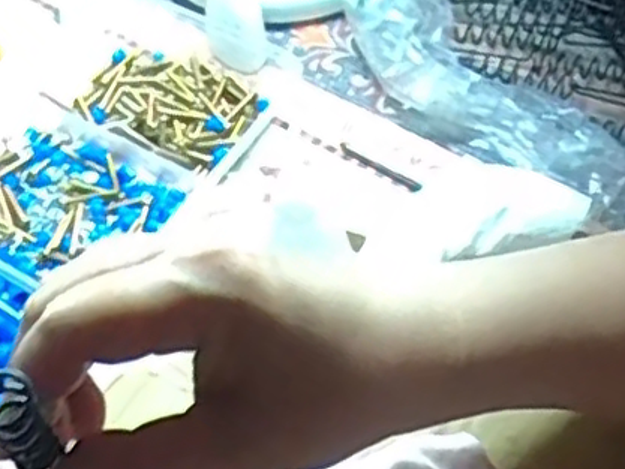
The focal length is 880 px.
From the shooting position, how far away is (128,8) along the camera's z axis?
0.48 m

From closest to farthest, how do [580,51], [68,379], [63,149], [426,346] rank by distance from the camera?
[68,379]
[426,346]
[63,149]
[580,51]

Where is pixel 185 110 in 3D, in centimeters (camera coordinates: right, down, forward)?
(-6.1, -6.0, 41.8)

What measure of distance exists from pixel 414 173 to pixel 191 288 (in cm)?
22.2

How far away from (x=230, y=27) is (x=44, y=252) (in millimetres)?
146

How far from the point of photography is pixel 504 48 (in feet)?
1.51

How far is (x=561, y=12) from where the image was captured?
1.525 feet

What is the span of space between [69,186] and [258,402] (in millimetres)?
205

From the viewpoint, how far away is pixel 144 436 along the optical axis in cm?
22.8

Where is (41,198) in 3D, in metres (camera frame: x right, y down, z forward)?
(-0.122, -0.016, 0.393)

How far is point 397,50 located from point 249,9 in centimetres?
7.8

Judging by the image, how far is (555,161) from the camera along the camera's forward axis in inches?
15.58

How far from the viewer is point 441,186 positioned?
1.312 feet

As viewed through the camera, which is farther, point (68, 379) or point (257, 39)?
point (257, 39)

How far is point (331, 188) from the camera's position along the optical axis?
1.347ft

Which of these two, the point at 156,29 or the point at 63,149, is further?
the point at 156,29

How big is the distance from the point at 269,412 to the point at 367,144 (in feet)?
0.72

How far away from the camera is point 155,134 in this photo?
16.10 inches

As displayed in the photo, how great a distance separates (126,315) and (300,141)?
0.23 m

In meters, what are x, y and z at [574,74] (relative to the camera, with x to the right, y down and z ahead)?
(0.135, -0.083, 0.448)

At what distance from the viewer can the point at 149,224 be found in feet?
1.23

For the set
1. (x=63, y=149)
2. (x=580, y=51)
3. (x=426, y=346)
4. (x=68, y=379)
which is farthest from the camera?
(x=580, y=51)
